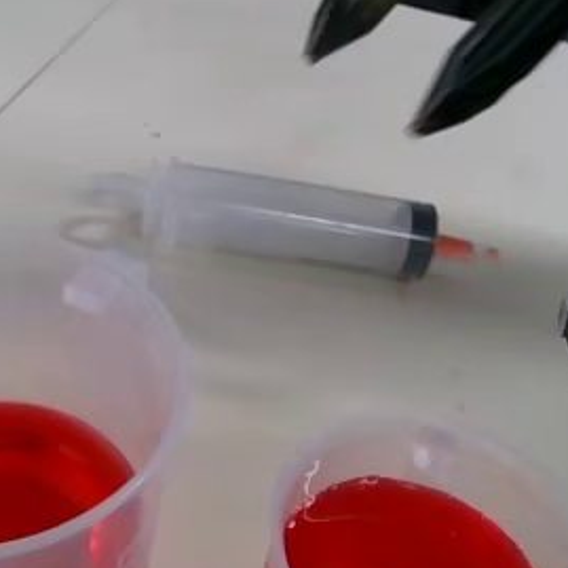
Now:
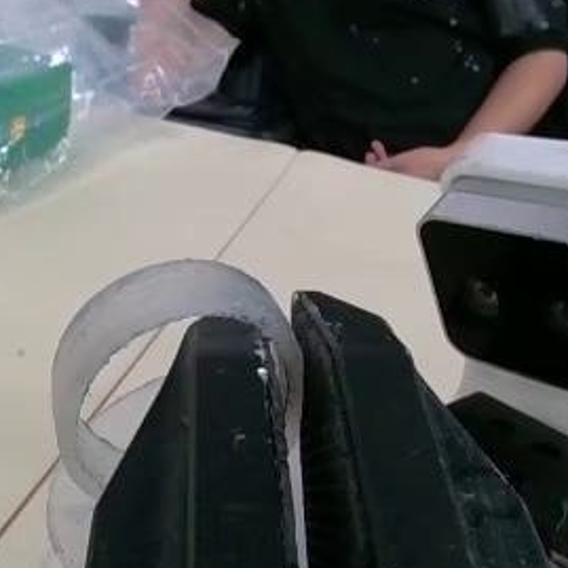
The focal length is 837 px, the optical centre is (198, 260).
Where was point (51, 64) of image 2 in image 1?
out of view
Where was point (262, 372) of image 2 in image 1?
on the gripper
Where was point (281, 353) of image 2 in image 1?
on the gripper
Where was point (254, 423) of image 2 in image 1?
on the gripper
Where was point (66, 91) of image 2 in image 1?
out of view
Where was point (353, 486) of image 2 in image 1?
on the gripper
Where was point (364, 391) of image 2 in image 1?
on the gripper
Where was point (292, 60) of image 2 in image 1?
out of view
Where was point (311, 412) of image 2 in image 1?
on the gripper
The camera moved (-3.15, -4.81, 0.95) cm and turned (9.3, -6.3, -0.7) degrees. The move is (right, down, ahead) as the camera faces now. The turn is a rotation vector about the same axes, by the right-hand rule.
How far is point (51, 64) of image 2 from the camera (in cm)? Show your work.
Same point in image 1: out of view, so can't triangulate
Depth ≈ 58.2 cm
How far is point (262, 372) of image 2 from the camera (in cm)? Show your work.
Same point in image 1: it moves with the camera, so can't triangulate
Depth ≈ 7.8 cm
